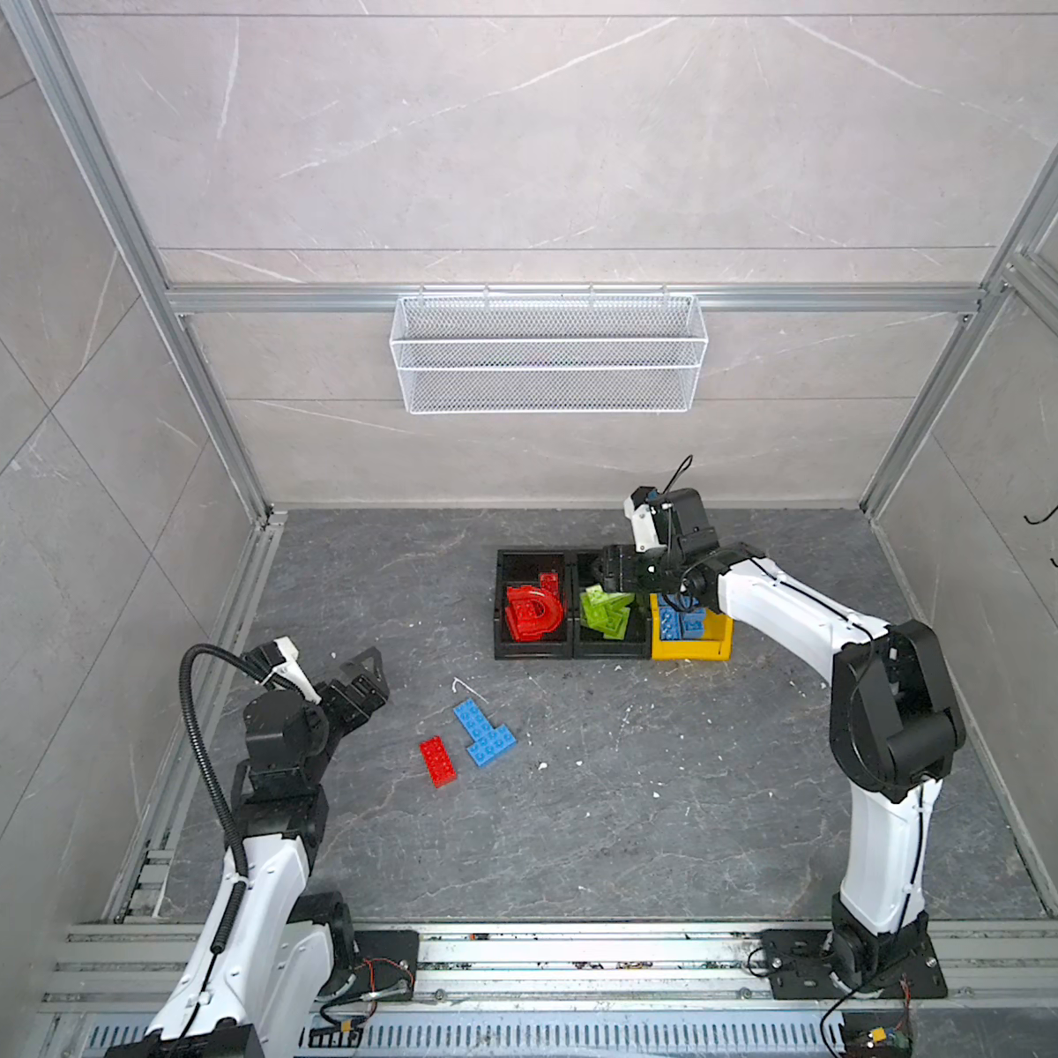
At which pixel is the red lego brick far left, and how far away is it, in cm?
(439, 763), 89.4 cm
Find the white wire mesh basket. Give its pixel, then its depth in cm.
(622, 360), 90.3 cm
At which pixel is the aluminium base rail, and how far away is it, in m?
(533, 976), 0.750 m
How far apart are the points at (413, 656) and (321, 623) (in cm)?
17.2
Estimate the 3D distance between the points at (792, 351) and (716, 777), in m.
0.666
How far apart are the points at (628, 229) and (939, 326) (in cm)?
51.9
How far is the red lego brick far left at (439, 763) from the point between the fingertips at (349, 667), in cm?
18.6
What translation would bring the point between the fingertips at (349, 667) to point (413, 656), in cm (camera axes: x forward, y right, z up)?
17.8, 4.9, -1.1
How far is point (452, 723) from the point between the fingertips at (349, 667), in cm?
18.7
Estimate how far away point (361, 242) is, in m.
0.889
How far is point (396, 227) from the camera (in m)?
0.872
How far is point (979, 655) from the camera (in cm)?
99.2
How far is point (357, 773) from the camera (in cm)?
90.5
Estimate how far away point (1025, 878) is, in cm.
82.4
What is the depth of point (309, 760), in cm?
68.3
